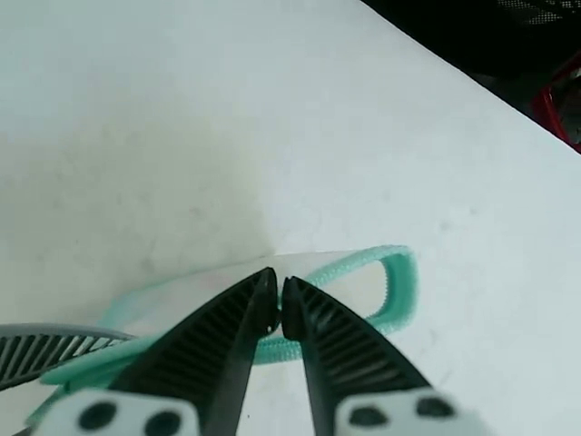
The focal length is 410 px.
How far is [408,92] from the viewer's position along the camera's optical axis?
384mm

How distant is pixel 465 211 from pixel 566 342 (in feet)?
0.481

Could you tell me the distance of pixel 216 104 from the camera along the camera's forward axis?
0.349 metres

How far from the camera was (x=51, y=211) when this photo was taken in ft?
1.010

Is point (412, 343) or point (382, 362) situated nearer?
point (382, 362)

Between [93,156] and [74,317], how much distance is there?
0.402ft

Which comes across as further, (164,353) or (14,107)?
(14,107)

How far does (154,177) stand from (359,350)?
27.2cm

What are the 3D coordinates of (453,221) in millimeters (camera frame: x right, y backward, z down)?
(138, -367, 3)

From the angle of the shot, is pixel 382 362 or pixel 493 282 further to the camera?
pixel 493 282

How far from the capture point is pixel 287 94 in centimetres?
36.2

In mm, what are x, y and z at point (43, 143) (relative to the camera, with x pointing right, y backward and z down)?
(-198, -317, -57)

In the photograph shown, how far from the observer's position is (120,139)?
0.328m

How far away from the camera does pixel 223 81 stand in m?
0.355

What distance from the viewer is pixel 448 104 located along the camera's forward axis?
0.389m

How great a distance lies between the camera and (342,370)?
89 millimetres

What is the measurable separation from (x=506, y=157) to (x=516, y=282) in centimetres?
11.7

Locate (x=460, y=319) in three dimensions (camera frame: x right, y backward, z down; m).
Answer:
(0.138, -0.351, 0.086)

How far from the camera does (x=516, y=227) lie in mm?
378

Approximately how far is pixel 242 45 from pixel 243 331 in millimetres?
317

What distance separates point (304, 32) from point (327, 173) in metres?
0.136
